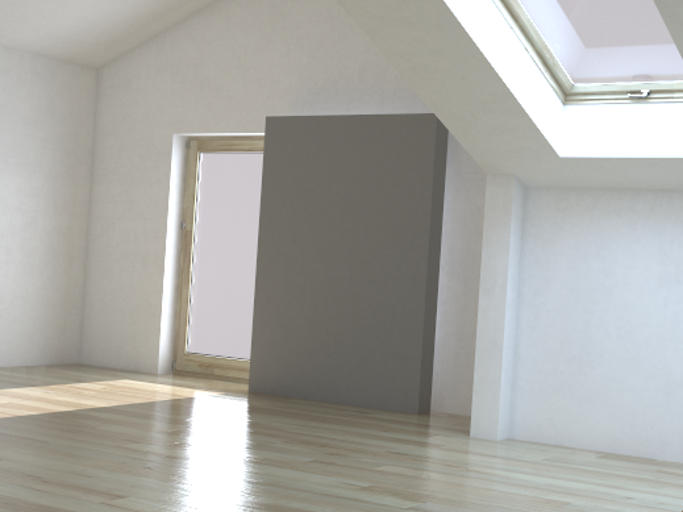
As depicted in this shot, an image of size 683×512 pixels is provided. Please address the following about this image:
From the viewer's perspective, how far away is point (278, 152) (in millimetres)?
9473

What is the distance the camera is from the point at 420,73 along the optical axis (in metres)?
6.59

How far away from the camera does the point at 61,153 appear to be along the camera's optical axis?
424 inches

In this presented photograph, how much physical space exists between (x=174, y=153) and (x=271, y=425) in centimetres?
376

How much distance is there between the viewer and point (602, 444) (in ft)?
23.8

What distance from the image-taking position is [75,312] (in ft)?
36.1

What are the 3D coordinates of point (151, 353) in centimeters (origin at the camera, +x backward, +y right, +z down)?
(-1057, -170, 88)

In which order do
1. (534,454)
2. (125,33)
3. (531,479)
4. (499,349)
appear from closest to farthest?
(531,479)
(534,454)
(499,349)
(125,33)

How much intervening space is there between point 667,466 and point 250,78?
5072 millimetres

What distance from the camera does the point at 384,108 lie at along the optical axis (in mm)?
9287

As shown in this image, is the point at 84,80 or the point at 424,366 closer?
the point at 424,366

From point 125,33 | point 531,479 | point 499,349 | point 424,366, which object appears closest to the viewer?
point 531,479

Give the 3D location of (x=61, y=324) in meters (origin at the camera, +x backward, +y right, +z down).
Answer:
(-10.86, -2.57, 0.63)

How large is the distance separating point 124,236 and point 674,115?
5.73 metres

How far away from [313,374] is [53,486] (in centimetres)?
410

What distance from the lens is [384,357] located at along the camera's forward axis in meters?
8.81

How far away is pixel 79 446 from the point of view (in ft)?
20.7

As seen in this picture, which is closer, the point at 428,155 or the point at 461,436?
the point at 461,436

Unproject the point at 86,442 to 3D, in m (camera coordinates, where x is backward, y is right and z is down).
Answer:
(-6.45, -1.39, 1.02)

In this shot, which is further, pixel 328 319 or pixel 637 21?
pixel 328 319

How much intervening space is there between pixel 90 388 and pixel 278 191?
2129 mm

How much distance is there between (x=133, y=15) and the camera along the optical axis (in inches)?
402

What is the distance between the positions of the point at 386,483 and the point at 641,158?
8.32 feet
